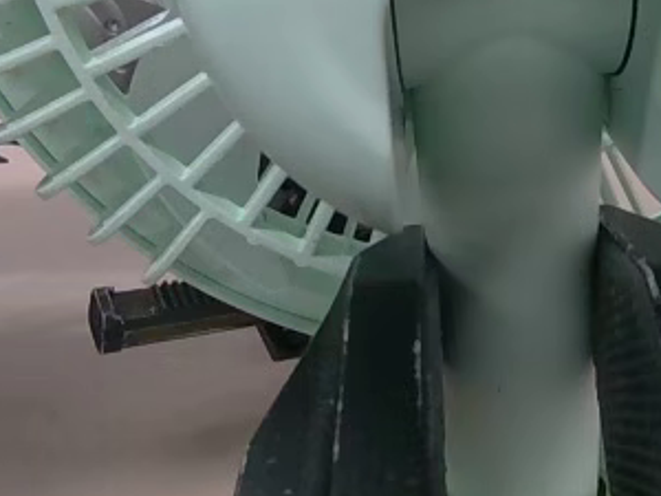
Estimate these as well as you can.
**What depth does the camera see point (362, 285) at (inches)? Just the number.**
2.9

**Let me know the depth of point (573, 259). (Unit: inches) Just the number.**
3.3

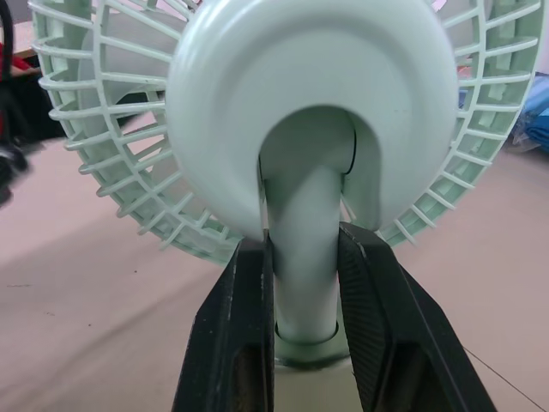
**What depth does the camera see point (61, 40) at (inches)? Just the number.**
3.2

**Let me know the depth of point (81, 327). (Unit: inches) Just the number.**
10.0

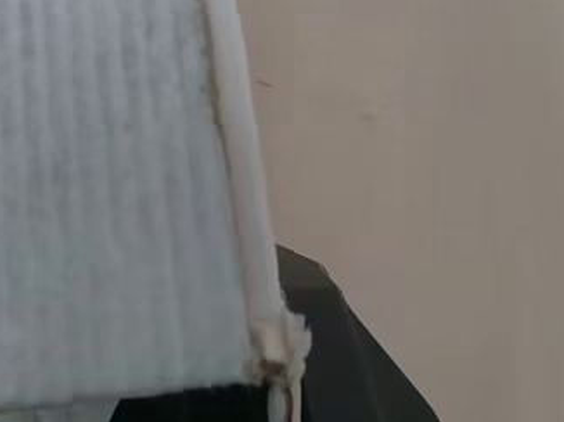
**What depth does the camera see point (365, 154) at (inches)? Just the number.**
6.3

**Let me know the depth of point (400, 142). (Unit: inches) Just the number.**
6.4

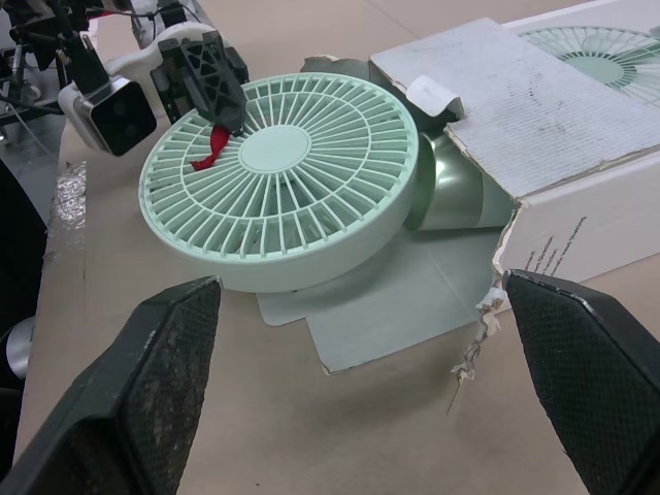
**What depth does the camera see point (217, 172) at (inches)? Just the number.**
8.0

**Let me know the depth of point (166, 225). (Unit: inches) Just the number.**
7.2

